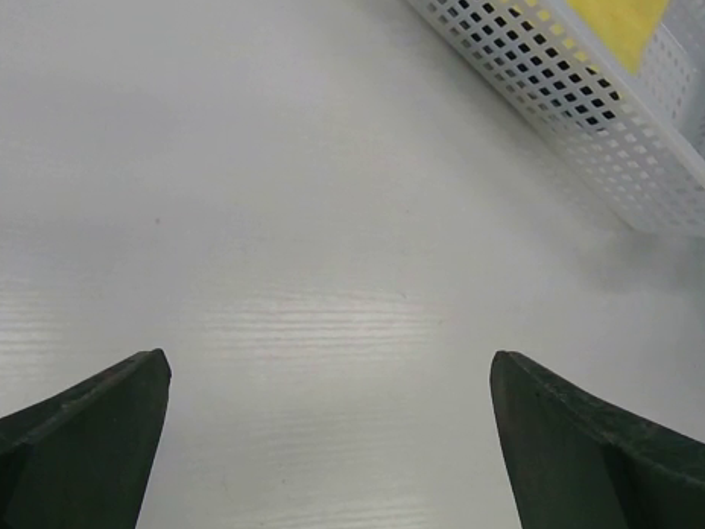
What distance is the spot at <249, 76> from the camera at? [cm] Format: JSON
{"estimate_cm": 33.4}
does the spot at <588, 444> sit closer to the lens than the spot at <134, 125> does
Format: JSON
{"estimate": true}
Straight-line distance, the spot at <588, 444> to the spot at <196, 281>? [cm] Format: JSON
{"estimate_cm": 23.9}
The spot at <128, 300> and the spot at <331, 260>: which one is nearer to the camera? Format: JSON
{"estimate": "spot at <128, 300>"}
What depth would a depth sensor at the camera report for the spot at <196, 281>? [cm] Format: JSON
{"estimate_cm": 29.8}
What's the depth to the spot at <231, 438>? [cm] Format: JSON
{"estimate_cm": 29.0}
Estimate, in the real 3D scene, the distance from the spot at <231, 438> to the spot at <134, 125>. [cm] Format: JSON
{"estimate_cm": 16.3}
